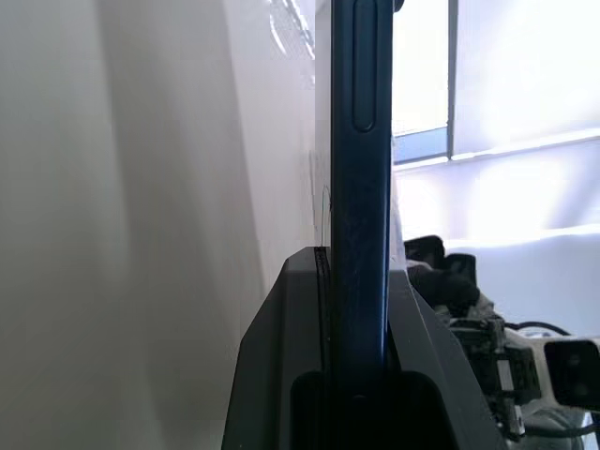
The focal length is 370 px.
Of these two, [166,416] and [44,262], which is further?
[166,416]

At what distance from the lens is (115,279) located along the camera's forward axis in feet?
0.281

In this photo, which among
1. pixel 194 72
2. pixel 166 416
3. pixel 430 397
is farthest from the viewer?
pixel 194 72

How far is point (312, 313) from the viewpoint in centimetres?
7.0

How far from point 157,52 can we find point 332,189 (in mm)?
82

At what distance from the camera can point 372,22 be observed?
0.061 metres

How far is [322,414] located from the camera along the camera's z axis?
6.1cm

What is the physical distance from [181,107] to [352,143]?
77 mm

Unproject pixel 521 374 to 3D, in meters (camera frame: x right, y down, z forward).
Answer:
(0.149, 0.100, 0.247)

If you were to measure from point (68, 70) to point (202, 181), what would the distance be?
5.1cm

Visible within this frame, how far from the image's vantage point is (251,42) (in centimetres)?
17.2

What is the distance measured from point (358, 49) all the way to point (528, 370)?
0.266 meters

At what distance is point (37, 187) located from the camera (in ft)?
0.232

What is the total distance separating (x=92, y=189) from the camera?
0.272 ft

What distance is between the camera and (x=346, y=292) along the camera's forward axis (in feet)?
0.200

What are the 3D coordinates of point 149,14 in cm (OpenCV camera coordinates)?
(-4.5, -6.3, 10.9)

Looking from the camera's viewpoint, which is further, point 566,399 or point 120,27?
point 566,399

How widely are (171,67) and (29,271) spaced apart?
2.98 inches

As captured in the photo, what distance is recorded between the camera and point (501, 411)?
0.245 meters

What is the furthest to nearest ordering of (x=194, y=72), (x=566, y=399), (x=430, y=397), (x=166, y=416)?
(x=566, y=399)
(x=194, y=72)
(x=166, y=416)
(x=430, y=397)

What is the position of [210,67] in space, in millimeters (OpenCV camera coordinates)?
(-34, -60, 137)

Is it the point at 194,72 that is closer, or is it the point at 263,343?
the point at 263,343

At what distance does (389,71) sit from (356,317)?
4.1 cm
